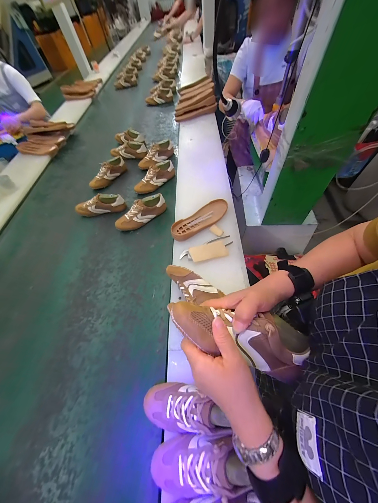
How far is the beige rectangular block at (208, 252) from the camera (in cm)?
60.4
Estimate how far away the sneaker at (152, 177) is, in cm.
89.5
